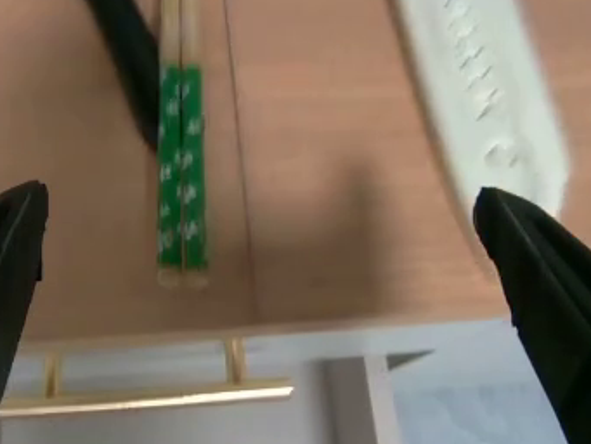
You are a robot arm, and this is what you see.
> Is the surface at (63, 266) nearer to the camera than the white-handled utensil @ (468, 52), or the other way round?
The surface at (63, 266) is the nearer one.
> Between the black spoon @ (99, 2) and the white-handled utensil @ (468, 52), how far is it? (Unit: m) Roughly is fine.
I get 0.14 metres.
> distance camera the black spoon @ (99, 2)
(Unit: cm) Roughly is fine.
20 centimetres.
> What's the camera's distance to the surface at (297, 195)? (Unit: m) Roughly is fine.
Maybe 0.20 metres.
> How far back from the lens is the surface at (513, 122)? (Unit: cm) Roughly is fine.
The camera is 21 centimetres from the surface at (513, 122).
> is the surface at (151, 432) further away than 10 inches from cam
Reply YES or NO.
YES
